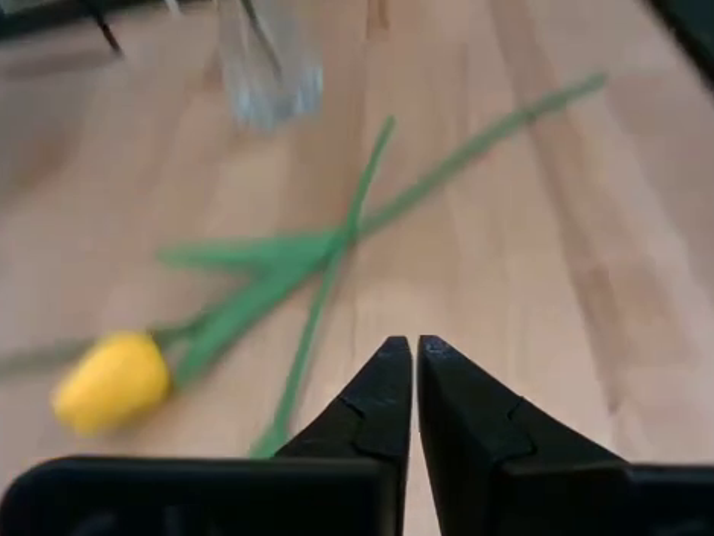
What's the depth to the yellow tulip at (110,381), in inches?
The yellow tulip at (110,381) sits about 7.7 inches away.
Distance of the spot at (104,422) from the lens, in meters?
Approximately 0.199 meters.
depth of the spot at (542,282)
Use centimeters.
I'd say 21.3 centimeters.
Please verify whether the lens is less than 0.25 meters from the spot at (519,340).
Yes.
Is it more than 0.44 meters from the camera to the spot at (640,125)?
No.
